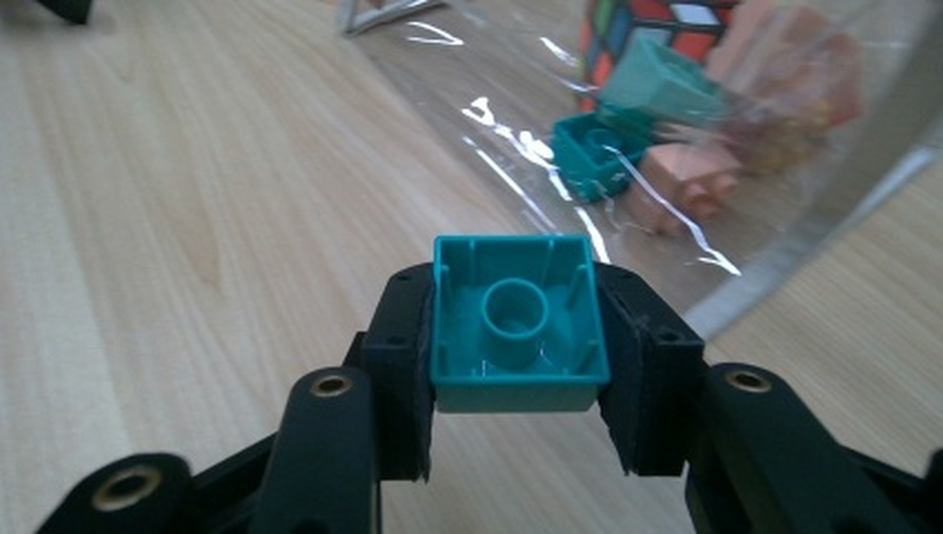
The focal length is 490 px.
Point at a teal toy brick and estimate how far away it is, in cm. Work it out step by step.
Location: (519, 343)
Endpoints: (519, 239), (519, 410)
Apparent size = 410 - 239 = 171 px
Real size ≈ 3.1 cm
Depth = focal length × real size / apparent size = 490 × 3.1 / 171 = 8.9 cm
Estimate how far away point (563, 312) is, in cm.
9.4
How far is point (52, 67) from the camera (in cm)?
24.5
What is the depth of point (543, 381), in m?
0.078
